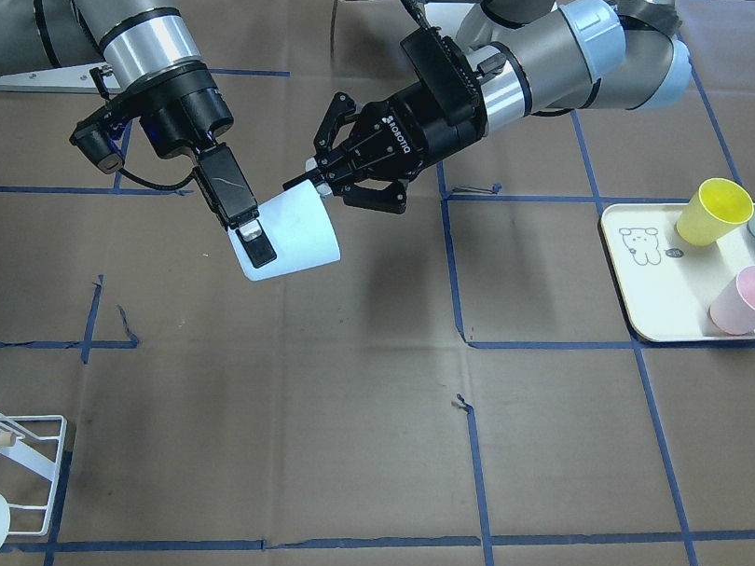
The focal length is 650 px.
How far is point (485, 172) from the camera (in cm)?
100.8
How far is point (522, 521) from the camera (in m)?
0.759
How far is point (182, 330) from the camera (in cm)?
86.1
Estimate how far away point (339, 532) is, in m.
0.741
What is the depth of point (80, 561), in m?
0.714
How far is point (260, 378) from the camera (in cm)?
82.8
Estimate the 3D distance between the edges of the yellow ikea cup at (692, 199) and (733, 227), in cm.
7.9
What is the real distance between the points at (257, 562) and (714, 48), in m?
1.132
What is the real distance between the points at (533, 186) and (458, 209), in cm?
12.6
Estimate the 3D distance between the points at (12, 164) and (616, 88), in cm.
83.7
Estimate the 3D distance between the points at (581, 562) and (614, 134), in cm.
65.4
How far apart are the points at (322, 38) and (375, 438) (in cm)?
69.2
